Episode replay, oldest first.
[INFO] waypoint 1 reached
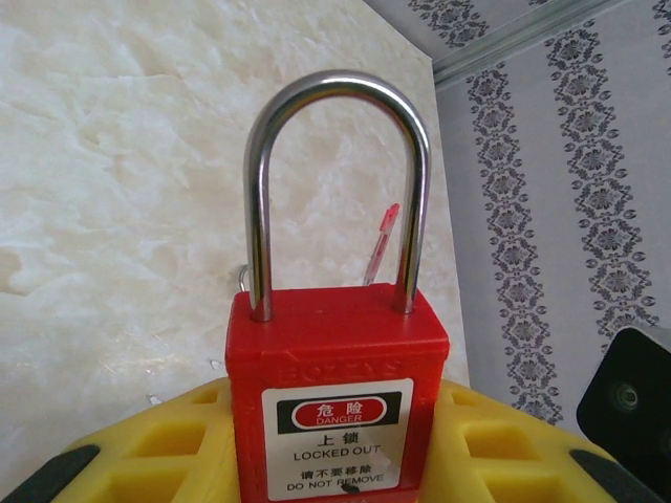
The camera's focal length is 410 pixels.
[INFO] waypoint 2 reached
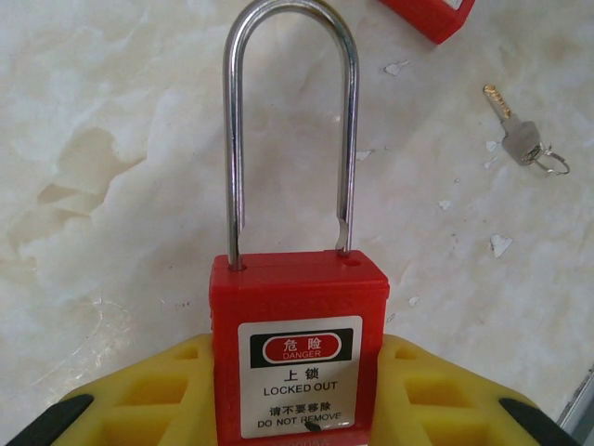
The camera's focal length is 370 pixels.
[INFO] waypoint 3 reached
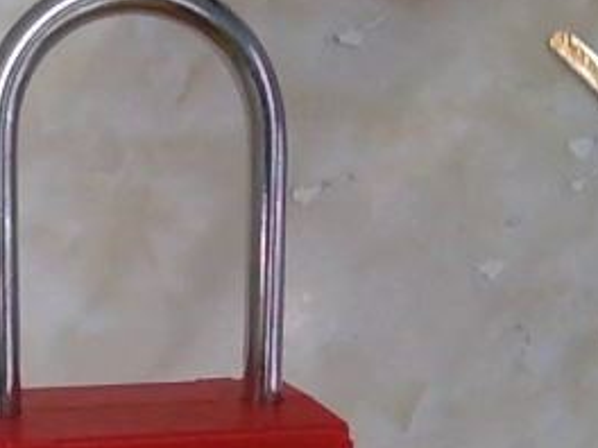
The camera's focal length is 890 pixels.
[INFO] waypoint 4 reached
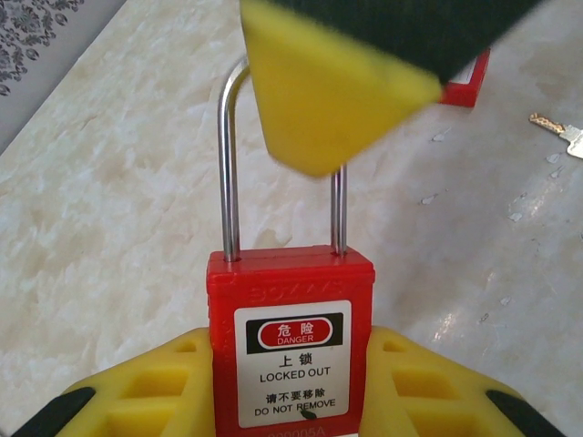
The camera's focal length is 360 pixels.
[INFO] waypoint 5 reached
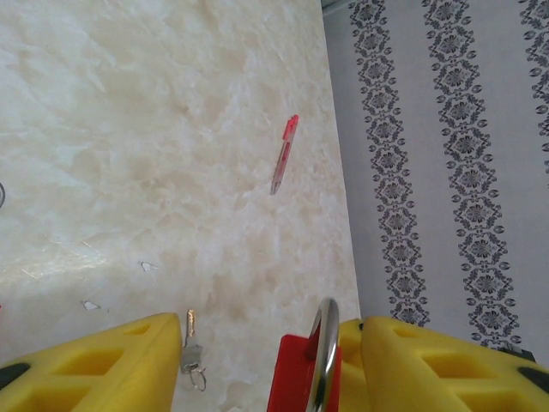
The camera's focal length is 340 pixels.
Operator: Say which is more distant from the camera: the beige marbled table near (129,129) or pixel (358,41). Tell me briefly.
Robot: Farther: pixel (358,41)
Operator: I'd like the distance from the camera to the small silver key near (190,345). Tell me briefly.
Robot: It's 29.7 centimeters away.
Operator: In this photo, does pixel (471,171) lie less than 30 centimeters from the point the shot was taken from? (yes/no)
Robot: No.
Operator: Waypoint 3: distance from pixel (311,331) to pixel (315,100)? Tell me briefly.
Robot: 6.8 centimeters
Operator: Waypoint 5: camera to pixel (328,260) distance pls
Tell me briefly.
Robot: Close to 54.1 centimeters.
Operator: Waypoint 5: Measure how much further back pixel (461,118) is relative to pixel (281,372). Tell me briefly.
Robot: 47.2 centimeters behind.
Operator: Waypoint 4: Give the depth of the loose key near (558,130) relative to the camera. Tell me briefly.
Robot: I'd say 23.8 centimeters.
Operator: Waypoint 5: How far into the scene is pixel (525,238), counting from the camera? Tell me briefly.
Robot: That's 53.1 centimeters.
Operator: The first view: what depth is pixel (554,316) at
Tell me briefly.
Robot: Approximately 61.1 centimeters.
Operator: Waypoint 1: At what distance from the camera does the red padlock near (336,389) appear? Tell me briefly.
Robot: Estimated at 7.2 centimeters.
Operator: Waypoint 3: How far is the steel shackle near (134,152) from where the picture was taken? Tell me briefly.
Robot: The depth is 24.8 centimeters.
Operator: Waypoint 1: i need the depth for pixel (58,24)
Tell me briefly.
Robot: 27.6 centimeters or so.
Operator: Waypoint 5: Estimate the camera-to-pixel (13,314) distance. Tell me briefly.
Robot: Pixel (13,314) sits about 19.6 centimeters away.
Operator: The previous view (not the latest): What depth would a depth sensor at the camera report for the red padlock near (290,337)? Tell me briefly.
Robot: That's 8.0 centimeters.
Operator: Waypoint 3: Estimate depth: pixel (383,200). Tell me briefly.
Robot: Depth: 26.0 centimeters.
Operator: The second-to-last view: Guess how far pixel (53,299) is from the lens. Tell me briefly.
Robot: Estimated at 35.9 centimeters.
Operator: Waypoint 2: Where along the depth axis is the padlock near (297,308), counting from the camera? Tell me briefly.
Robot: That's 7.8 centimeters.
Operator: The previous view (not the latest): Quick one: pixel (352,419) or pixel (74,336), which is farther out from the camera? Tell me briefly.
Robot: That would be pixel (74,336).
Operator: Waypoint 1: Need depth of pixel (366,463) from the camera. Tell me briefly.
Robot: Estimated at 8.2 centimeters.
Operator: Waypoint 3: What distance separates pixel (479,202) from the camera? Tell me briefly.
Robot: Depth: 26.6 centimeters.
